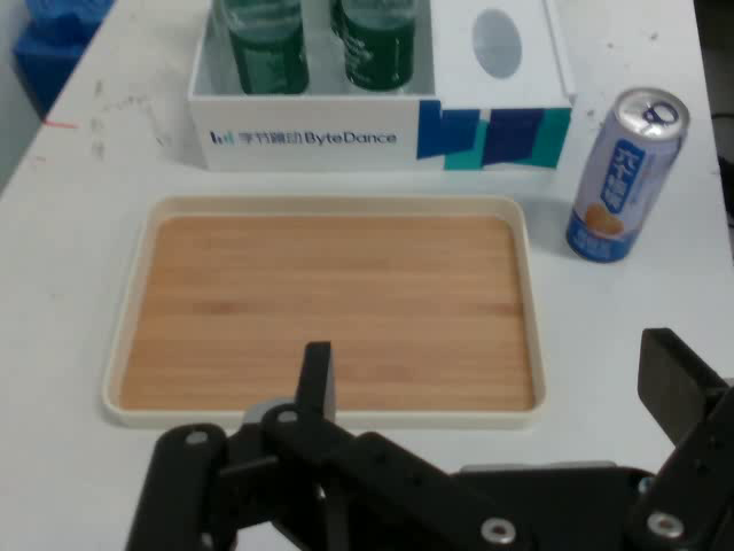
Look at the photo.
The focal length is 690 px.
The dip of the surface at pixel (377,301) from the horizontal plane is 0°.
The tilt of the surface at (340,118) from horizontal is 90°.
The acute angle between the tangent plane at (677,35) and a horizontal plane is 0°.
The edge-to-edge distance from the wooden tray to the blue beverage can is 30 millimetres.
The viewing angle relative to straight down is 34°.
